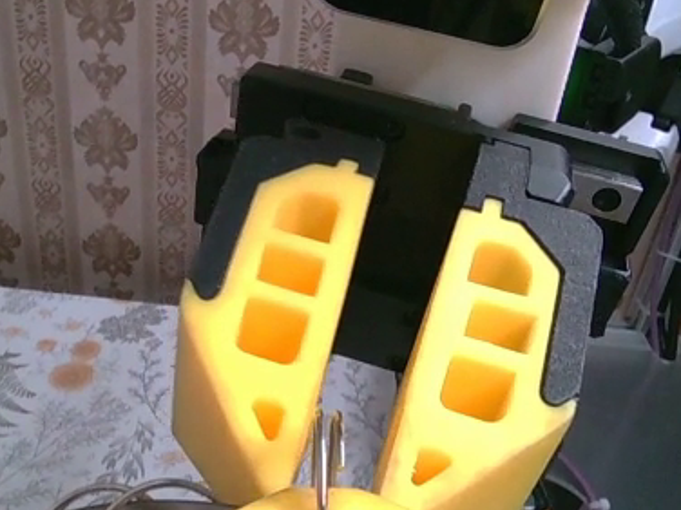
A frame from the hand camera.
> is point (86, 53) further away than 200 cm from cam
No
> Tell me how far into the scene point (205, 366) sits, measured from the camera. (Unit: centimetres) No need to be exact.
I'd estimate 11 cm.
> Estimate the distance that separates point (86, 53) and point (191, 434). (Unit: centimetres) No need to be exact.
Roughly 67 cm in a straight line.
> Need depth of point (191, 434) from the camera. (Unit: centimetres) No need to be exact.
That's 12 cm.
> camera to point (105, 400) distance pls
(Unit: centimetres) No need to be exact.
Looks like 62 cm.
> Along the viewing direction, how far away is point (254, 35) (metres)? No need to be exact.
Looks like 0.69 m.
